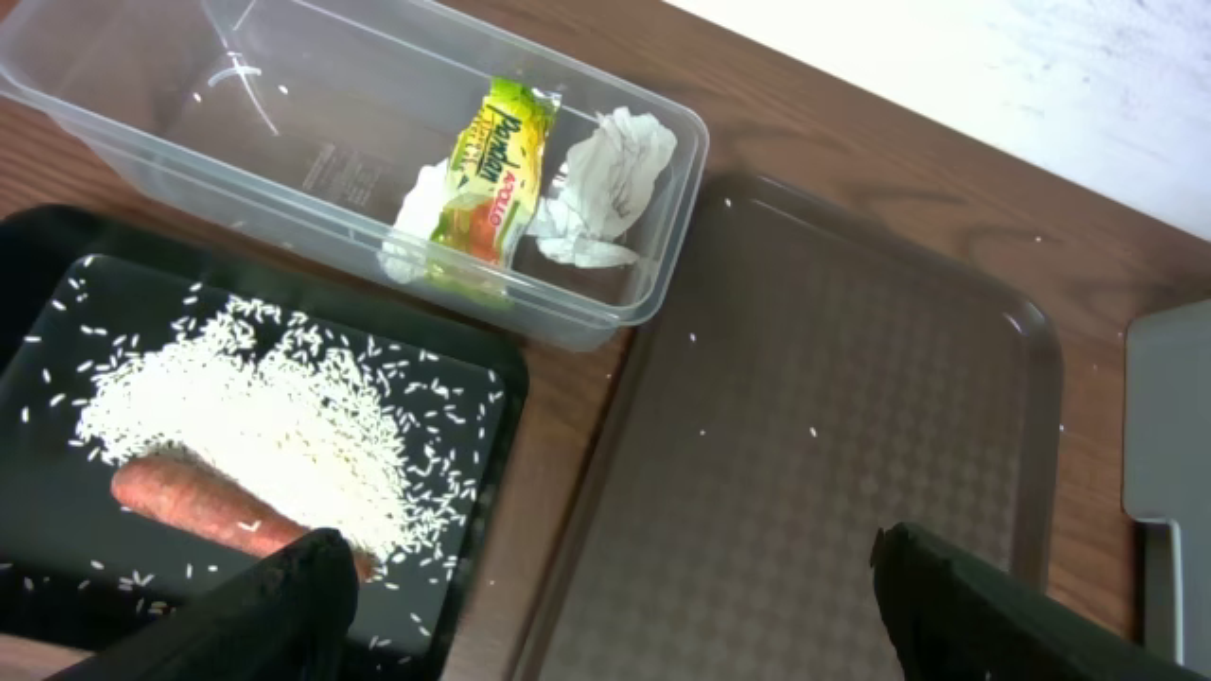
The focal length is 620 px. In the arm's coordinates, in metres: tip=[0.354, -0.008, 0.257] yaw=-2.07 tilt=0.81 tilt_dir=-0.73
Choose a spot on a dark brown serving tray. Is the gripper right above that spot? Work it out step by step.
Dark brown serving tray: pixel (835, 409)
Going straight down, the gripper lands at: (495, 549)
Offset right in the picture ≈ 0.215 m
Offset up in the picture ≈ 0.090 m
Picture right, in the arm's axes = (cos(yaw), sin(yaw)) = (cos(-2.07), sin(-2.07)) = (-0.479, -0.878)
Picture up, in the arm's axes = (-sin(yaw), cos(yaw)) = (0.878, -0.479)
Move = offset right × picture right + offset up × picture up = 0.215 × (-0.479, -0.878) + 0.090 × (0.878, -0.479) = (-0.024, -0.232) m
New position = tip + move = (0.354, -0.008) + (-0.024, -0.232) = (0.330, -0.240) m
Length of the move = √((-0.024)² + (-0.232)²) = 0.233 m
Lined up (within 0.02 m)? 0.233 ≥ 0.02, so no
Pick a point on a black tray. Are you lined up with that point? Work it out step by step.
Black tray: pixel (57, 485)
Going straight down, the gripper lands at: (495, 549)
Offset right in the picture ≈ -0.219 m
Offset up in the picture ≈ 0.028 m
Picture right, in the arm's axes = (cos(yaw), sin(yaw)) = (cos(-2.07), sin(-2.07)) = (-0.479, -0.878)
Picture up, in the arm's axes = (-sin(yaw), cos(yaw)) = (0.878, -0.479)
Move = offset right × picture right + offset up × picture up = -0.219 × (-0.479, -0.878) + 0.028 × (0.878, -0.479) = (0.129, 0.179) m
New position = tip + move = (0.354, -0.008) + (0.129, 0.179) = (0.483, 0.171) m
Length of the move = √(0.129² + 0.179²) = 0.221 m
Lined up (within 0.02 m)? 0.221 ≥ 0.02, so no
